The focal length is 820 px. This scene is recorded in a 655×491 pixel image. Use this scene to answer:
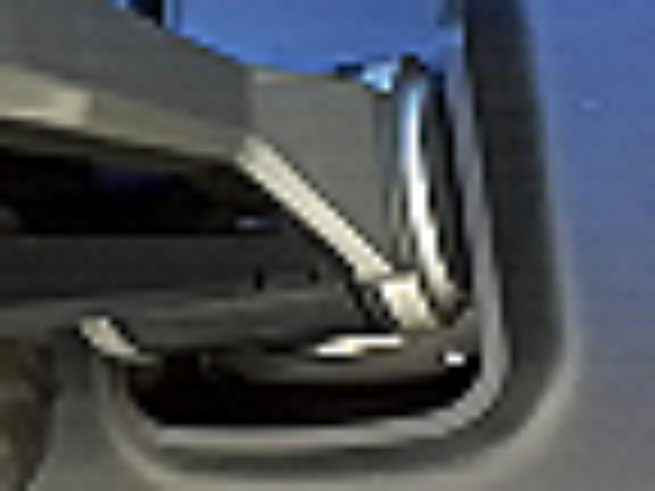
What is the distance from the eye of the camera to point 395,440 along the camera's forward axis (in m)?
0.385

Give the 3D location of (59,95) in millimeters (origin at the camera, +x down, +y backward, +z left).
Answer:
(-33, -186, 59)

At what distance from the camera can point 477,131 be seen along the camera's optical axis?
1.287ft

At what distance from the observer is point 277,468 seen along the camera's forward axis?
43.4cm

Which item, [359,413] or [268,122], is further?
[359,413]

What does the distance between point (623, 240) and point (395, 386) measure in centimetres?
12.9

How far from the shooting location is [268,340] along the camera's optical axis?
41.8 centimetres

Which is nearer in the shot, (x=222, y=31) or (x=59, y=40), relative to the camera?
(x=59, y=40)

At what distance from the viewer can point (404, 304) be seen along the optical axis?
343 millimetres

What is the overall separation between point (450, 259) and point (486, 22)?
12.2 cm

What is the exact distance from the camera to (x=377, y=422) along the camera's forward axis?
0.389 meters

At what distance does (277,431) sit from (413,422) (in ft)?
0.236

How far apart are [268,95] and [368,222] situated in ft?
0.229

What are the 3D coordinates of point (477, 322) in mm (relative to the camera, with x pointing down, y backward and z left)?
(37, -384, -71)

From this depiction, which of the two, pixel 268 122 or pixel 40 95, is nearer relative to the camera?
pixel 40 95

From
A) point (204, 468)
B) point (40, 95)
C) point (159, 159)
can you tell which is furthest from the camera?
point (204, 468)

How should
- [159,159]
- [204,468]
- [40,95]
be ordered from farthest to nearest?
[204,468] → [159,159] → [40,95]

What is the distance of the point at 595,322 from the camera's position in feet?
1.223

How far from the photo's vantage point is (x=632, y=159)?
1.217 ft

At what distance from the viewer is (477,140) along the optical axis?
1.234 ft

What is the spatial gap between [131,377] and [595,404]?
242 mm

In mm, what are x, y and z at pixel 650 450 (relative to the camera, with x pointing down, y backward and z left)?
(93, -365, -146)

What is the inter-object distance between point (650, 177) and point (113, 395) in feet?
0.990
